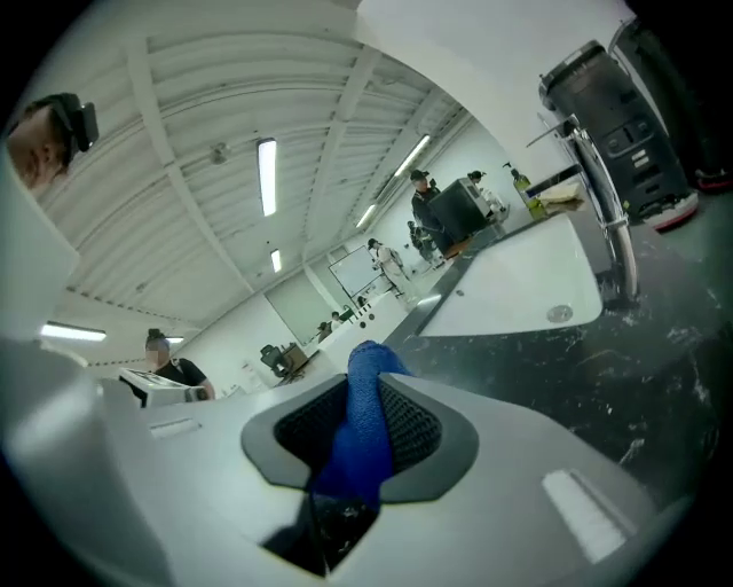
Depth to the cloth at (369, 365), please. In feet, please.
0.4

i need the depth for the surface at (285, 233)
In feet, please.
12.0

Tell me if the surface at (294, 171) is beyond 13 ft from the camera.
no

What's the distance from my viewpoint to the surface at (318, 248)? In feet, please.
16.2

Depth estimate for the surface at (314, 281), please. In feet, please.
16.3

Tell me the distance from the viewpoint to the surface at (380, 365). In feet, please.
0.4

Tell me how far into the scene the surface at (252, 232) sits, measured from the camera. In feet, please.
9.1

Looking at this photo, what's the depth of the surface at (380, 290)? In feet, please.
18.6

